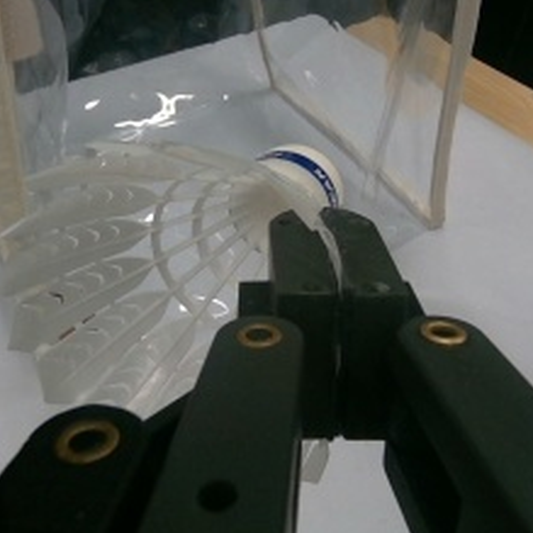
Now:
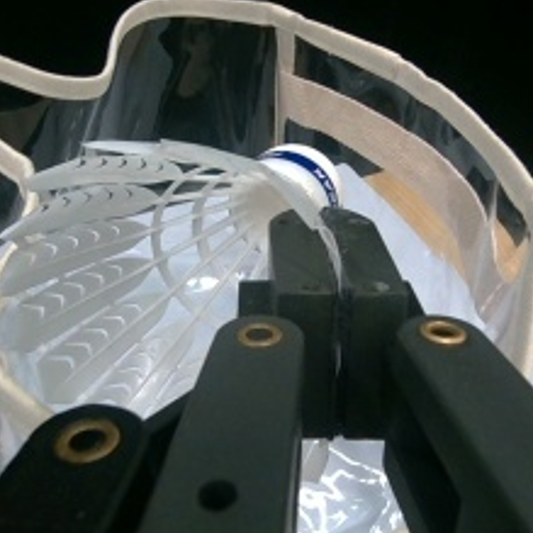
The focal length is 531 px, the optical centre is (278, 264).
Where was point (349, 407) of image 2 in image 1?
on the gripper
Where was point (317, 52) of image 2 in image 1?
out of view
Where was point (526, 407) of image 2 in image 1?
on the gripper
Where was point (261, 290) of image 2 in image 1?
on the gripper
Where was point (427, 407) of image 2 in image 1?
on the gripper
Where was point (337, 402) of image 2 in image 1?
on the gripper
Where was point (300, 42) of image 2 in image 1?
out of view
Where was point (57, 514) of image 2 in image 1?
on the gripper
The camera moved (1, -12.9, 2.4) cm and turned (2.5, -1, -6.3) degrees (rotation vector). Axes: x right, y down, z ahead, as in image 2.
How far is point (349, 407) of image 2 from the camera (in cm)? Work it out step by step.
In image 1: it moves with the camera, so can't triangulate
Depth by eye ~ 8.6 cm
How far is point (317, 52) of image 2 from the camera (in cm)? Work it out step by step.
In image 1: out of view, so can't triangulate
Depth by eye ~ 27.2 cm
